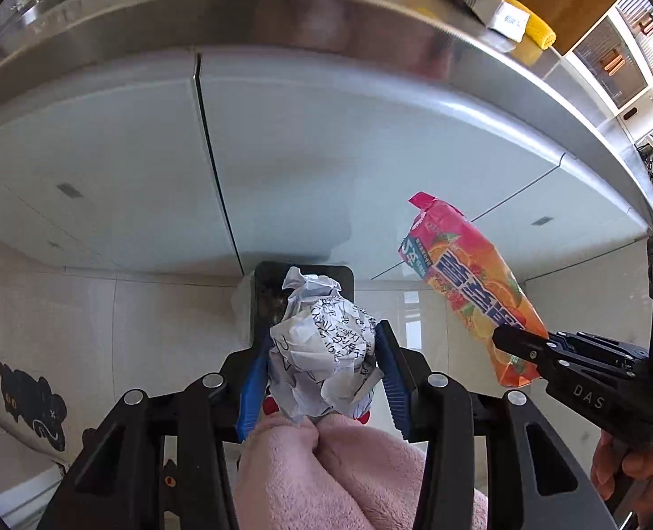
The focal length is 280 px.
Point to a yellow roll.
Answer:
(540, 31)

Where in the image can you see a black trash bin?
(263, 292)

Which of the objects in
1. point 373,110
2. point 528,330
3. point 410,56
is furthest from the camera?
point 373,110

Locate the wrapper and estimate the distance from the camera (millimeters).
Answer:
[469, 285], 165 millimeters

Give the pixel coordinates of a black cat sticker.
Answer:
[36,400]

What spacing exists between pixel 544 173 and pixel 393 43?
0.859ft

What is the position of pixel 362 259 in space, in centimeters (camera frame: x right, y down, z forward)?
(7.9, -1.2, 60.5)

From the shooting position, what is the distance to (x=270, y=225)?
0.406m

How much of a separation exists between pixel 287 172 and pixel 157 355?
2.431ft

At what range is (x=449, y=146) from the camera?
21.9cm

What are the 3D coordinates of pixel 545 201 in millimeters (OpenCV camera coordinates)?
(329, -93, 307)

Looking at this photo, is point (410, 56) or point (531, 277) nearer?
point (410, 56)

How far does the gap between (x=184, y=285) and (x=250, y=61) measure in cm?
76.7

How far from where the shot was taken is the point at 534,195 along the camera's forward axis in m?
0.294

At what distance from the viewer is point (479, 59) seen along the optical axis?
10.5 cm

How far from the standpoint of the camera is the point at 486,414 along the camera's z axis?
0.201ft

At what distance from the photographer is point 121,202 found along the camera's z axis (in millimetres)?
297

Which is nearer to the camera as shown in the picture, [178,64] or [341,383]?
[341,383]

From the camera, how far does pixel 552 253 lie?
59.4 cm

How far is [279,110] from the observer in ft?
0.601

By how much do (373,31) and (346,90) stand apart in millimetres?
64
